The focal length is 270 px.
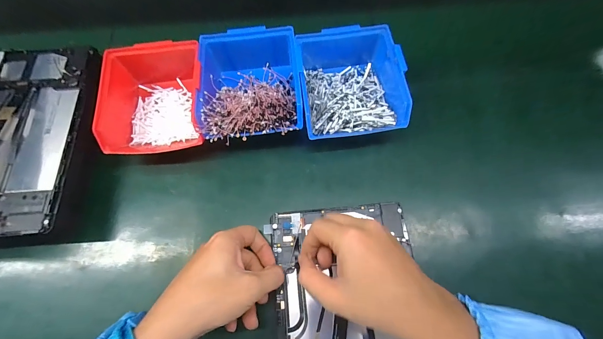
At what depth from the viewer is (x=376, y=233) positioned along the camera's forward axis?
23.2 cm

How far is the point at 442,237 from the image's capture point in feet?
1.019

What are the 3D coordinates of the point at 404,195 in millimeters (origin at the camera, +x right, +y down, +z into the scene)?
(125, 31, 327)

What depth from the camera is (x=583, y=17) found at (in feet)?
1.365

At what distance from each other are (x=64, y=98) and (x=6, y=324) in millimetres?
261

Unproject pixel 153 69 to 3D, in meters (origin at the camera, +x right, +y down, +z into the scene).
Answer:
(-0.214, -0.145, 0.390)

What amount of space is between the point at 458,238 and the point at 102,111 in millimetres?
438

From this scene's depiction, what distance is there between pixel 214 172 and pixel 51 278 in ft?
0.706

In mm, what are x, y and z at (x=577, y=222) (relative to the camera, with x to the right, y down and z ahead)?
(320, 61, 311)

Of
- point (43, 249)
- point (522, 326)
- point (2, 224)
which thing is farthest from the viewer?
point (43, 249)

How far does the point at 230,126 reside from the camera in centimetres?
31.9

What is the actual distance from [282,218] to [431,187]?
186 millimetres

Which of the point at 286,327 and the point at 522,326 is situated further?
the point at 286,327

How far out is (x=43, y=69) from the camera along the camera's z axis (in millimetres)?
342

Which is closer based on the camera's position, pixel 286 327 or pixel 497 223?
pixel 286 327

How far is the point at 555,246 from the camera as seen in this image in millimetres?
300

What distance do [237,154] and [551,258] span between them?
0.384 m

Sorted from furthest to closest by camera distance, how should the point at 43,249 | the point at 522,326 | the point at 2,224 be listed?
the point at 43,249, the point at 2,224, the point at 522,326

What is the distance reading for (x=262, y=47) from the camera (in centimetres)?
35.8

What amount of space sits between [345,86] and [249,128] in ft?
0.478

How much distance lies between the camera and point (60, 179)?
290 mm

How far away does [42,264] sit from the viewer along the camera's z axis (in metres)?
0.314
